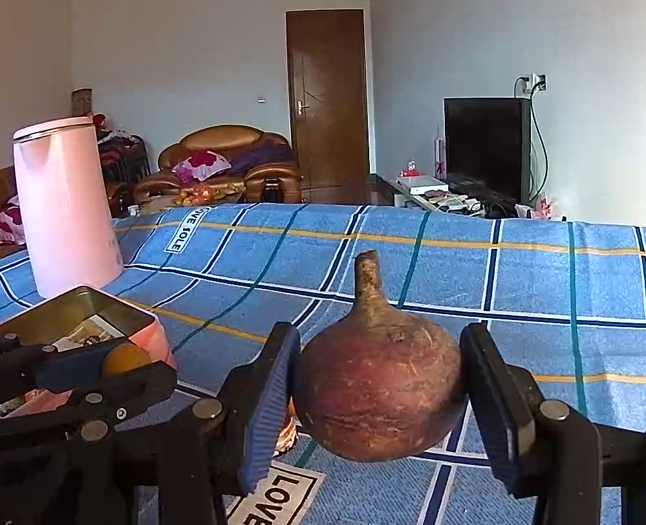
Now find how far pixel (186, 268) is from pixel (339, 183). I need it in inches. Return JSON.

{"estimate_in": 168.1}

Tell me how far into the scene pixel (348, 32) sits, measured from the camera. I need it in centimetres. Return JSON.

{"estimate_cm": 399.6}

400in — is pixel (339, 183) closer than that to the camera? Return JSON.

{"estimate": true}

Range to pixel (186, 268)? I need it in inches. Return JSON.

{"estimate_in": 18.5}

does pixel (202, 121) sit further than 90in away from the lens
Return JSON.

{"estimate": true}

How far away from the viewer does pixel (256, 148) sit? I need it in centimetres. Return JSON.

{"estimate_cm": 367.0}

